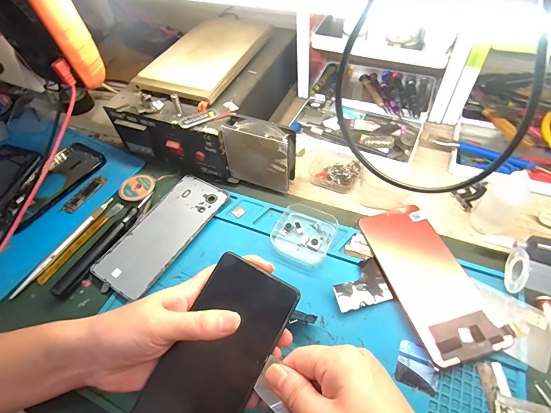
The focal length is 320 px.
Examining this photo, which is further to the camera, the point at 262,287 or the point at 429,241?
the point at 429,241

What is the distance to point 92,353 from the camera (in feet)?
0.782

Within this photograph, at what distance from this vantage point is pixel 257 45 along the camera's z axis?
0.442 metres

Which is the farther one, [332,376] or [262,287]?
[262,287]

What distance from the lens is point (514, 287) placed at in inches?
11.66

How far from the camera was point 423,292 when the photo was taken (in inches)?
12.09

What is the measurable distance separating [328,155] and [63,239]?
35.3 centimetres

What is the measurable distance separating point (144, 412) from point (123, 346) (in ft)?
0.216

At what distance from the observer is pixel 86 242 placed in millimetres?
381

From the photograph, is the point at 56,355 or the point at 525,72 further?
the point at 525,72

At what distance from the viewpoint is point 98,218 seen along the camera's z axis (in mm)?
401

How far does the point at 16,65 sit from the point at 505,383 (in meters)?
0.620

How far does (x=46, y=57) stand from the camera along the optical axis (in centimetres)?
31.5

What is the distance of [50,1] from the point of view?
27.0 centimetres

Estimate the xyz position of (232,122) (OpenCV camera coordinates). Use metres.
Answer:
(-0.050, -0.098, 0.370)

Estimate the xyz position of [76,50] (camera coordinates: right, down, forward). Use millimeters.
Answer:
(-190, -149, 303)

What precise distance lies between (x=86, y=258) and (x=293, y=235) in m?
0.231

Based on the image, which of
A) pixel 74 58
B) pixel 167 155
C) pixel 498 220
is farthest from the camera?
pixel 167 155

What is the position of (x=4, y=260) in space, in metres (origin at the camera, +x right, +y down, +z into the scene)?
(-0.321, 0.064, 0.376)

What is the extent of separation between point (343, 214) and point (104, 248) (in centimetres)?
27.9

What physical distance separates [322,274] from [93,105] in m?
0.455

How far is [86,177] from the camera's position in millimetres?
442

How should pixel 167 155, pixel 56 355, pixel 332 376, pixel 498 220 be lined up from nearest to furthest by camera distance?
pixel 332 376 → pixel 56 355 → pixel 498 220 → pixel 167 155
